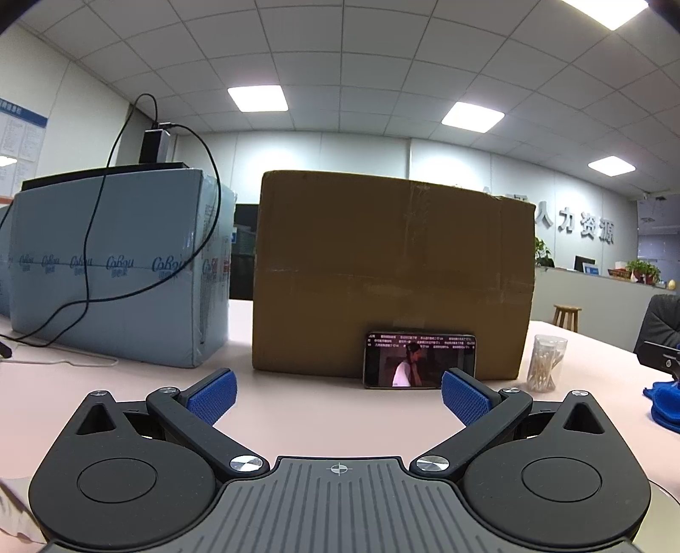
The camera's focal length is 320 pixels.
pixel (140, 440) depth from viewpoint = 0.062 metres
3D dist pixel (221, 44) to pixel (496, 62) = 2.370 metres
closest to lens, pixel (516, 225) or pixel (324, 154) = pixel (516, 225)
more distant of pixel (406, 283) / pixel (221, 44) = pixel (221, 44)
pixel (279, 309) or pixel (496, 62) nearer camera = pixel (279, 309)
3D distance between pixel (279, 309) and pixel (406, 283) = 0.180 metres
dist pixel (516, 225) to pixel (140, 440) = 0.518 metres
